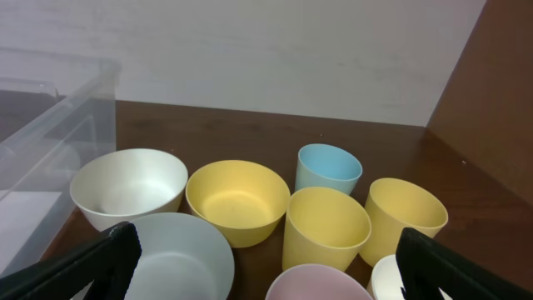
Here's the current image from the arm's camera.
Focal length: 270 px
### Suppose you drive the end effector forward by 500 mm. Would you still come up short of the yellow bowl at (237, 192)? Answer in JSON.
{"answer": false}

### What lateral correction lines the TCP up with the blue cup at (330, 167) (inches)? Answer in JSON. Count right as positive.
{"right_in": 3.3}

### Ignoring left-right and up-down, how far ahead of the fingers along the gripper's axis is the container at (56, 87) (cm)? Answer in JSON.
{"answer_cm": 28.3}

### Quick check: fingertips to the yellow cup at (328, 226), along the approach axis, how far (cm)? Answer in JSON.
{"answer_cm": 15.2}

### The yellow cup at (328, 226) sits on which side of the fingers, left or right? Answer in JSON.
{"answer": "right"}

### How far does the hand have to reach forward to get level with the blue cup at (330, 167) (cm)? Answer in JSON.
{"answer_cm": 24.0}

